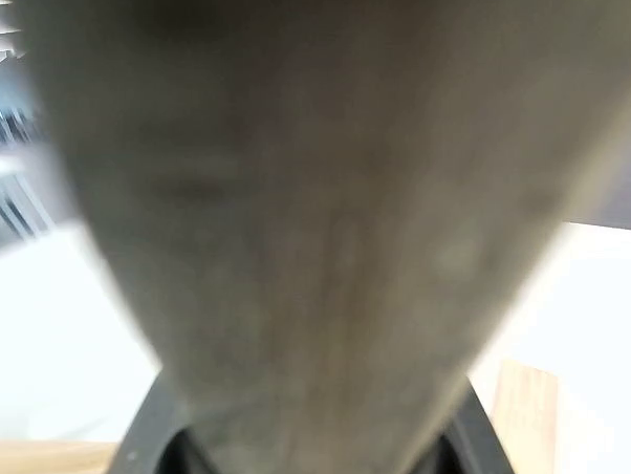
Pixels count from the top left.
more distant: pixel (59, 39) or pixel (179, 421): pixel (179, 421)
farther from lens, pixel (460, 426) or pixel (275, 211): pixel (460, 426)
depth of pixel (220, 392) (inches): 2.1
